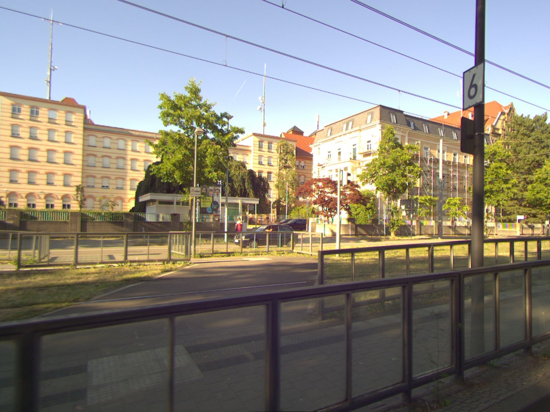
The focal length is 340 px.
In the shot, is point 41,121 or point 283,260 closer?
point 283,260

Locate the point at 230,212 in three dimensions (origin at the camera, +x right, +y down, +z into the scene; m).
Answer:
(-3.79, 0.55, 29.00)

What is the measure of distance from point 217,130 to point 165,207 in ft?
38.2

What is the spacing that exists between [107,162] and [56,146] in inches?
347

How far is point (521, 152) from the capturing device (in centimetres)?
5563

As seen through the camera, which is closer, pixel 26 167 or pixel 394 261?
pixel 394 261

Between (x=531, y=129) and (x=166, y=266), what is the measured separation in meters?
66.6

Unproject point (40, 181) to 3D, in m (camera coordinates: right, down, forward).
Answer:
(-43.01, -4.27, 64.04)

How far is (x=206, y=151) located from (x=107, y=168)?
5713 cm

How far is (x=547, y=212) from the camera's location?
54591 mm

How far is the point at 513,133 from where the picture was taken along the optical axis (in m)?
59.4

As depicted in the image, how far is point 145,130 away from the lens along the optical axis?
7363cm

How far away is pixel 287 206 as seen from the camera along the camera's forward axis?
68.4 meters

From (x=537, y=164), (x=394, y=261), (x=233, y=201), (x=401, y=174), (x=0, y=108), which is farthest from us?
(x=0, y=108)

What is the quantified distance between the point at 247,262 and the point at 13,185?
6927 cm

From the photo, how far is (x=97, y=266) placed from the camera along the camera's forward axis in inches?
357

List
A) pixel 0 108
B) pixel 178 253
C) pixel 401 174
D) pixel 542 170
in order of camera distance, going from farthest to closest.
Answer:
pixel 0 108 > pixel 542 170 > pixel 401 174 > pixel 178 253

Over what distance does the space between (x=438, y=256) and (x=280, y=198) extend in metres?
59.9

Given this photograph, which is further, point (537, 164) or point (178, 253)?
point (537, 164)

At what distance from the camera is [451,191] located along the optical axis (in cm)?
5774

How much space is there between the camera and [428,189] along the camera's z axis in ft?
180

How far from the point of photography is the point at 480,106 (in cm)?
323

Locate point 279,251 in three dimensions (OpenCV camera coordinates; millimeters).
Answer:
(202, 1801, 13738)
